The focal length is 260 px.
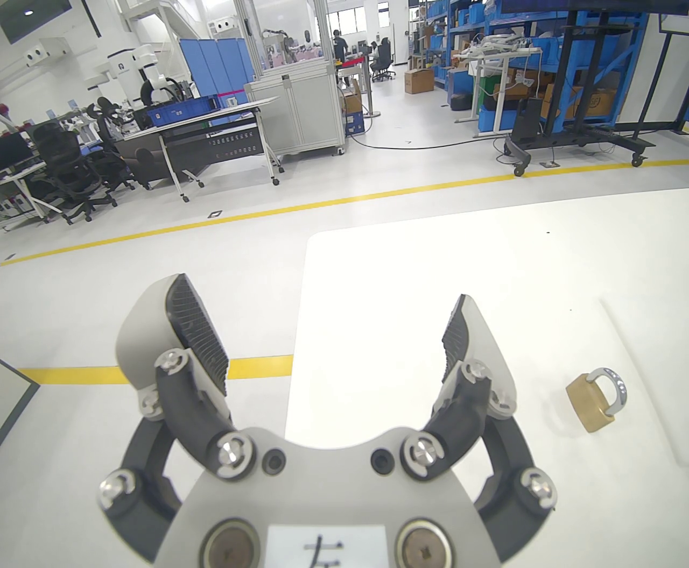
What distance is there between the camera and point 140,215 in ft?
8.116

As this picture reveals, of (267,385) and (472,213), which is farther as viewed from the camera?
(267,385)

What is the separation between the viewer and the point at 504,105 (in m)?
2.580

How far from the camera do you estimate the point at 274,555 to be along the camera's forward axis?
4.5 cm

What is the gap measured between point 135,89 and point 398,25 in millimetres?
5098

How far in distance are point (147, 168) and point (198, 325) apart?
11.466ft

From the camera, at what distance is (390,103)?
397.6 centimetres

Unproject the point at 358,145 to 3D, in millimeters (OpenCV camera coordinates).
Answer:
(269, -1530, 2806)

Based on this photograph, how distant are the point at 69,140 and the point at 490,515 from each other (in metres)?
3.971

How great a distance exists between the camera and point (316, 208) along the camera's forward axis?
191.1 centimetres

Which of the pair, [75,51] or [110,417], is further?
[75,51]

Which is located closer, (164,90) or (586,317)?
(586,317)

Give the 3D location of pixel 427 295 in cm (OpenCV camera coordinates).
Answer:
(13.2, 1.5, 36.4)

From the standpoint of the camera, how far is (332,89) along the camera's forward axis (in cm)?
230.6

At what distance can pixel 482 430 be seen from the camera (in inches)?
2.74

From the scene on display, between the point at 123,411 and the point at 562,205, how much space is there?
1.559m

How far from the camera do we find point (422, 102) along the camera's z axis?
375.9 centimetres

